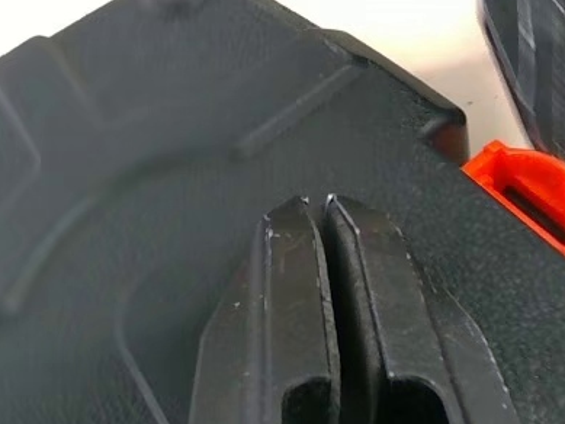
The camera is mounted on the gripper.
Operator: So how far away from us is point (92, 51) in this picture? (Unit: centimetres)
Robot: 14 centimetres
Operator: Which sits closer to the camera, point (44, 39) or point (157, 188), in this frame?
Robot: point (157, 188)
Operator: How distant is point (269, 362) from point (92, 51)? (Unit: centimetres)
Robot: 11 centimetres
